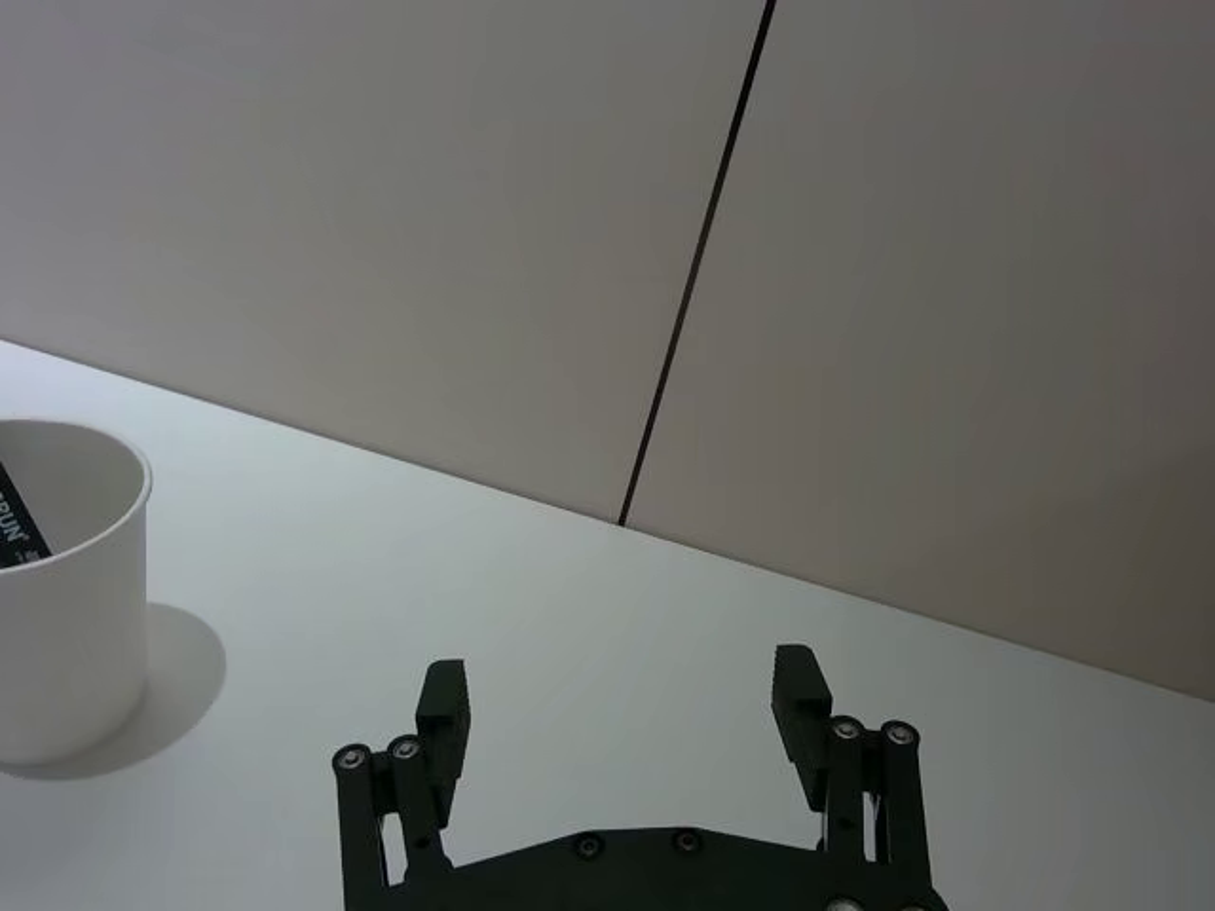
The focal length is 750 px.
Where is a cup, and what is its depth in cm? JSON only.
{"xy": [67, 598], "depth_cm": 24.5}
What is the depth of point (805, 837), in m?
0.342
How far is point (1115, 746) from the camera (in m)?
0.429
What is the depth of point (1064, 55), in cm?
31.3
